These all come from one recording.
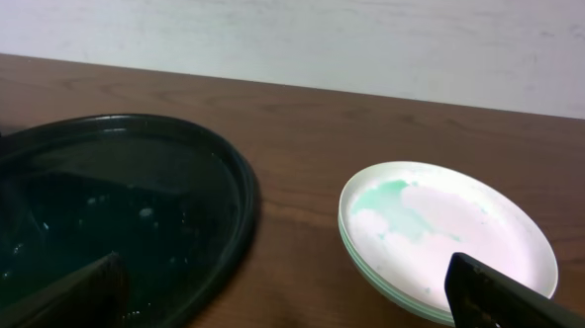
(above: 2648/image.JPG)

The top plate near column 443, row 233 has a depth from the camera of 0.319 m.
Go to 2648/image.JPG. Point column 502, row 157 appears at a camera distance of 0.449 m.
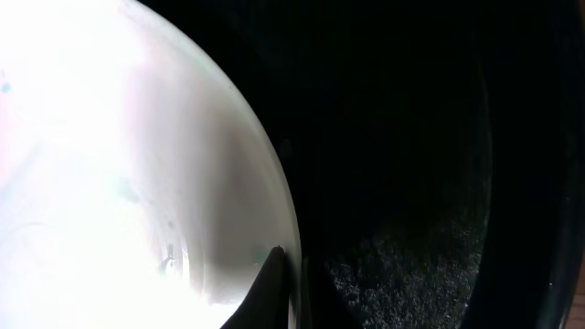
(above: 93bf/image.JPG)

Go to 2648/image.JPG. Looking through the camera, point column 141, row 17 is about 0.572 m away.
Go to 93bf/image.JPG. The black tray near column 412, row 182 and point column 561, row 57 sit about 0.065 m from each other.
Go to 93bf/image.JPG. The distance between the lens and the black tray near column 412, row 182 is 0.104 m.
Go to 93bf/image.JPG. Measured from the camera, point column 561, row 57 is 0.099 m away.
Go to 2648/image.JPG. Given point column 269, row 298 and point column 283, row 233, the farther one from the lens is point column 283, row 233.
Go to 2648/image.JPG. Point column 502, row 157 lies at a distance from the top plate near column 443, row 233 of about 0.207 m.
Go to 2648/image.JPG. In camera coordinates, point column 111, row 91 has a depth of 0.550 m.
